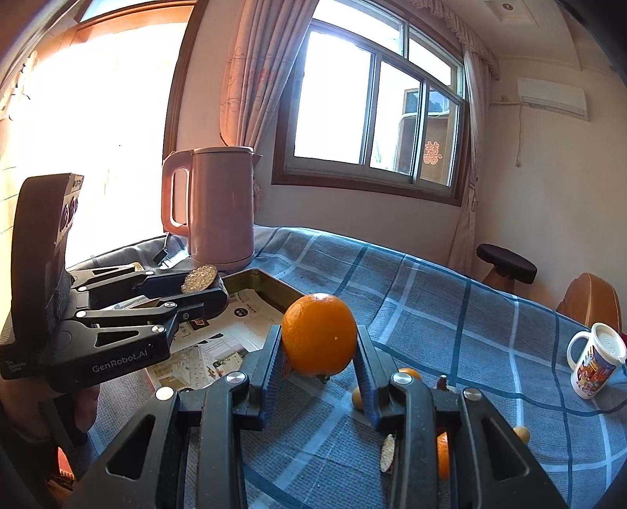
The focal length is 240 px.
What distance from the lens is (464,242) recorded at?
200.7 centimetres

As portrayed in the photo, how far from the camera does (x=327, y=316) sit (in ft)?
0.33

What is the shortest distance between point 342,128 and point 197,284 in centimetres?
143.3

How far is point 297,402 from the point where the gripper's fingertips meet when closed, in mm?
114

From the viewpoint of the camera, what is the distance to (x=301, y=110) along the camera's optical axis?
3.632 feet

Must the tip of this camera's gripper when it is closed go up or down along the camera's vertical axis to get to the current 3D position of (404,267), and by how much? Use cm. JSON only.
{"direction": "up", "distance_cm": 4.1}

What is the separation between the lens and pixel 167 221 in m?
0.39

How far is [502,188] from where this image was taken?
1738mm

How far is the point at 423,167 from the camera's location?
5.712 feet

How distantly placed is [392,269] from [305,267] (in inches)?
6.13

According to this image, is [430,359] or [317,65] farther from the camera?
[317,65]

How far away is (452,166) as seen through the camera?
1.82 m

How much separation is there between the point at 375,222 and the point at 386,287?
125.9 cm

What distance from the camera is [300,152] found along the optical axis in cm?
122.2

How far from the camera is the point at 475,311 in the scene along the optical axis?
326 millimetres

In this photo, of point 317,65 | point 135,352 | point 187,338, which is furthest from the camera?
point 317,65

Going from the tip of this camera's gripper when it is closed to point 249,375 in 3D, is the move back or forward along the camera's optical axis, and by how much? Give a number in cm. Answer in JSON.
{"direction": "back", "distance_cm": 5.0}

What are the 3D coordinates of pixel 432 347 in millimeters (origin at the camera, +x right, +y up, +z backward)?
(157, -104, -286)

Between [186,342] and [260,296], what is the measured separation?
13.6 cm

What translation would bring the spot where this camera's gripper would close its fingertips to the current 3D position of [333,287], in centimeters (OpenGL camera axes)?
(2.7, 0.6, -27.0)

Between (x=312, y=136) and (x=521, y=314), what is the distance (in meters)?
1.29

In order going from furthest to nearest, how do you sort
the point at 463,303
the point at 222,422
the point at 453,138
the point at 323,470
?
1. the point at 453,138
2. the point at 463,303
3. the point at 323,470
4. the point at 222,422

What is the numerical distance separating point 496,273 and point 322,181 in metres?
1.57

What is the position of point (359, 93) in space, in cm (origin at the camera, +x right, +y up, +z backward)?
(27.4, 111.5, -120.7)

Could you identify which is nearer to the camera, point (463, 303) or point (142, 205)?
point (463, 303)

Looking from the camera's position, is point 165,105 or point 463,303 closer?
point 463,303

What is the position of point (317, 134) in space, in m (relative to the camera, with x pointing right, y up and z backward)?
(0.006, 0.776, -1.220)
